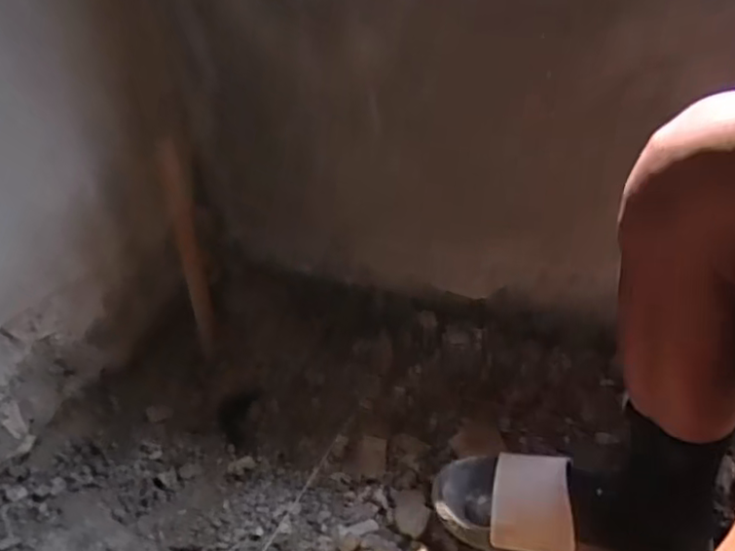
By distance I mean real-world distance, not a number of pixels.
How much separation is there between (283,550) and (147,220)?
49.3cm

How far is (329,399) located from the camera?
33.80 inches

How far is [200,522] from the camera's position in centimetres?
70.5

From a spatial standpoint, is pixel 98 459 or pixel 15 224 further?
pixel 98 459

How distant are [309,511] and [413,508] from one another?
4.57 inches

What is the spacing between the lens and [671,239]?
0.40 m

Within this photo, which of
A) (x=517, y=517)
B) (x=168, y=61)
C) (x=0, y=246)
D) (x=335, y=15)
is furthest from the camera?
(x=168, y=61)

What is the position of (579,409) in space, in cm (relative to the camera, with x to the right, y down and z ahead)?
(26.2, 16.6, 77.9)

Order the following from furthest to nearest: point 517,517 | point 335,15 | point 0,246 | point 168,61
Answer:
point 168,61 → point 335,15 → point 0,246 → point 517,517

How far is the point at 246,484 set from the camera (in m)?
0.75

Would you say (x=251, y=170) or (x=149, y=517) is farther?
(x=251, y=170)

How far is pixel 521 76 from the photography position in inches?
30.34

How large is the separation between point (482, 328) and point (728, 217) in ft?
1.74

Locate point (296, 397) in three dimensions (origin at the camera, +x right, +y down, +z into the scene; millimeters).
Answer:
(-98, 168, 865)

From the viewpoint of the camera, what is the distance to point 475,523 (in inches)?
24.65

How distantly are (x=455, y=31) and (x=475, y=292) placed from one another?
34.4 cm

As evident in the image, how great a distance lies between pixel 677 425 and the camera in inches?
19.32

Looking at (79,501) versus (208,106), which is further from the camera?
(208,106)

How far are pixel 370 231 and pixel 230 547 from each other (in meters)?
0.48

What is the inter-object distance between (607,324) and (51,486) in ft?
2.37

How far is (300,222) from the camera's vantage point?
3.130 feet

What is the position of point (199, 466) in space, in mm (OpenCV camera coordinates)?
(-208, 236, 778)

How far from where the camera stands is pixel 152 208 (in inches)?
35.55
